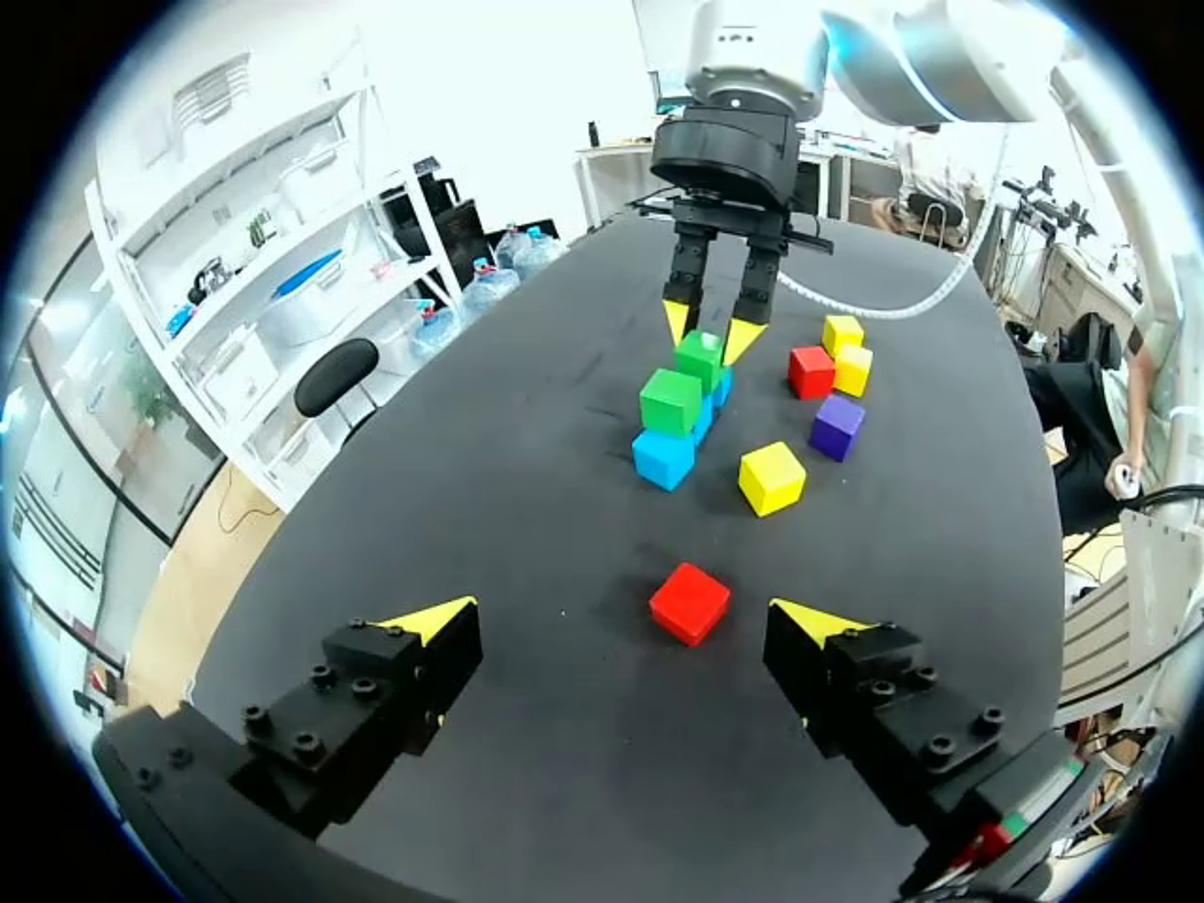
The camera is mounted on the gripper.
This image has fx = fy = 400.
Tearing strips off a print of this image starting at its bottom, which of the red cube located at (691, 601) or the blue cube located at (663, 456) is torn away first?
The red cube
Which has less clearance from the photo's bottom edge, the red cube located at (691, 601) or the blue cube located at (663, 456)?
The red cube
